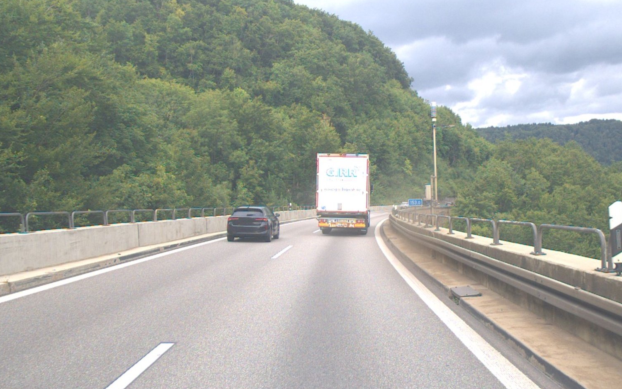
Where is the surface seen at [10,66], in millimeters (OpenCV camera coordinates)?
(-10623, -4316, 24182)

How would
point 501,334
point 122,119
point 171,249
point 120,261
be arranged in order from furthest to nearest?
point 122,119 > point 171,249 > point 120,261 > point 501,334

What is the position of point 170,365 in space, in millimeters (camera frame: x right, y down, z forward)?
(-1352, 1568, 6476)

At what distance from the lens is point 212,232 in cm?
3040

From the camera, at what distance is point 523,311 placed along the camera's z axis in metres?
8.72

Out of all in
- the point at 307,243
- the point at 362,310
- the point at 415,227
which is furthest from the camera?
the point at 307,243

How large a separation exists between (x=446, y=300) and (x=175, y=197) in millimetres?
21274

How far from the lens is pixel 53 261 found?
48.7ft

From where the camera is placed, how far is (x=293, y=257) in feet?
63.8

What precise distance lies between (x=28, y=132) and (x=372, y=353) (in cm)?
1694

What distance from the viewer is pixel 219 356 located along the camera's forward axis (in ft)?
22.7

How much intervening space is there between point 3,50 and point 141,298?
1697 centimetres

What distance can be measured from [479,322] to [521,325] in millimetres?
945

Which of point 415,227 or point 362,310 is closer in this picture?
point 362,310

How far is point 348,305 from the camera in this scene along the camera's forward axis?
10.3 metres

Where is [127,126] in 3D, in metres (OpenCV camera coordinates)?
(-9.19, -3.24, 33.97)

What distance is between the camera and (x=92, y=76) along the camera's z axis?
2523 cm

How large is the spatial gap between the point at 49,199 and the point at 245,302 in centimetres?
1092

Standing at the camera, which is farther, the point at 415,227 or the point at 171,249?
the point at 415,227

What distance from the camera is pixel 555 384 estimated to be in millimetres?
5779

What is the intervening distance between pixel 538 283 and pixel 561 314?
1.98 feet

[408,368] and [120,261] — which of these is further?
[120,261]

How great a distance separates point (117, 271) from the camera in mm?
15067
